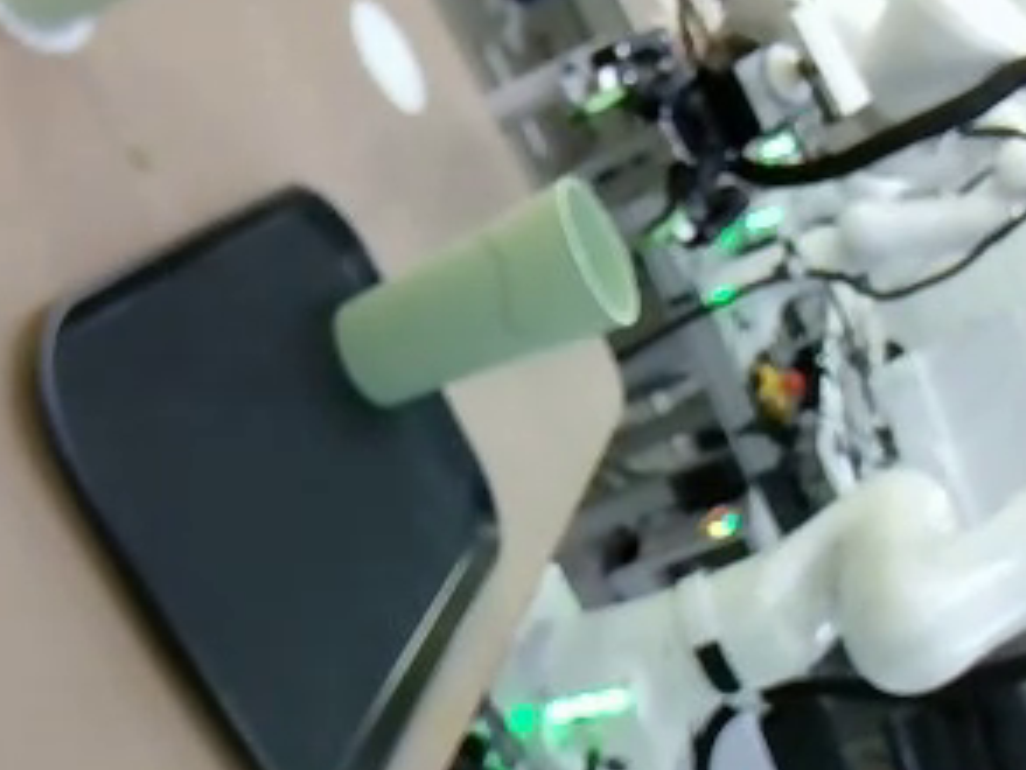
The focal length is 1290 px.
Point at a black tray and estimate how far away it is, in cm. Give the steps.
Location: (302, 537)
Opposite edges: (159, 258), (405, 721)
Apparent size = √((405 - 159)² + (721 - 258)²) = 524 px
Actual size ≈ 26.1 cm
Distance from the camera = focal length · actual size / apparent size = 1290 · 26.1 / 524 = 64.3 cm
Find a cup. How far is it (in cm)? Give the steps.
Location: (530, 285)
Opposite edges: (358, 385), (620, 237)
Apparent size = √((620 - 358)² + (385 - 237)²) = 301 px
Actual size ≈ 17.3 cm
Distance from the camera = focal length · actual size / apparent size = 1290 · 17.3 / 301 = 74.1 cm
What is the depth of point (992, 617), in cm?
95.5
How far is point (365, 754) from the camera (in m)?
0.60
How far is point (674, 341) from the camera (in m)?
2.54
